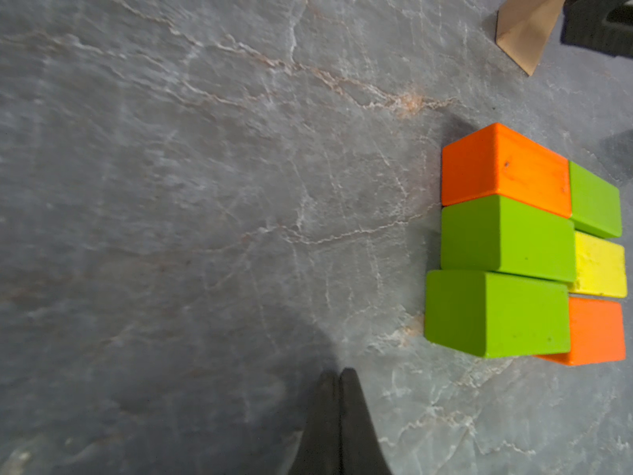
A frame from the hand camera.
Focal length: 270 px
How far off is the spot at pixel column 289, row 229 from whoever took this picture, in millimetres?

approximately 99 millimetres

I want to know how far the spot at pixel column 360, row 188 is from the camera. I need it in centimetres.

approximately 11.3 centimetres

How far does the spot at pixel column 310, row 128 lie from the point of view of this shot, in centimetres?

approximately 10.6 centimetres

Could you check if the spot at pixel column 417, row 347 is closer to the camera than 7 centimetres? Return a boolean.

false

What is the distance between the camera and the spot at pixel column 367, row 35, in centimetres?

approximately 12.2 centimetres

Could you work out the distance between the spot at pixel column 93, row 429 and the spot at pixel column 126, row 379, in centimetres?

approximately 1.2 centimetres

